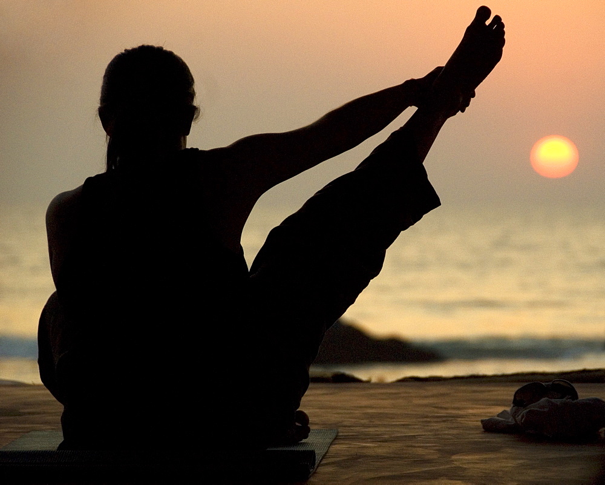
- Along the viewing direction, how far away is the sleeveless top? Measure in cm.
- The sleeveless top sits about 288 cm away.
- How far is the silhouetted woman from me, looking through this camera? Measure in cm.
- 284 cm from the camera.
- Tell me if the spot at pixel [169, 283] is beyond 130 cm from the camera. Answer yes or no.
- yes
